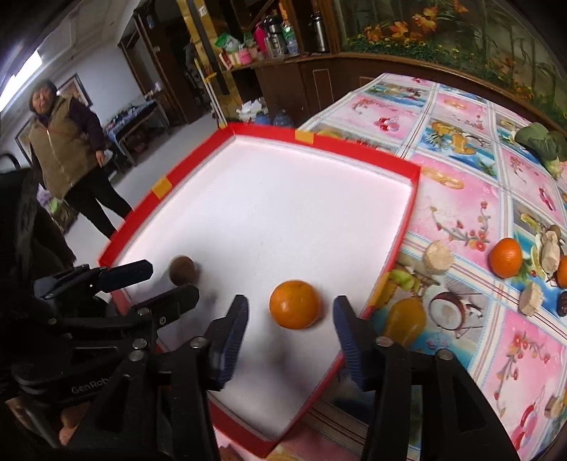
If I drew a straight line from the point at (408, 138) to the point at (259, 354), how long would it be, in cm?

Roughly 31.4 cm

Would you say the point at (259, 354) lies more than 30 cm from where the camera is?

No

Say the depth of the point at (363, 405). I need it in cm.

Roughly 10.6 cm

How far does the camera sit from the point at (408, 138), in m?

Roughly 0.248 m

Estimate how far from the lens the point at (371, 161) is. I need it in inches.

Roughly 8.1 in

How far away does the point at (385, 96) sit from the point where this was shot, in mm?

Roughly 335 mm

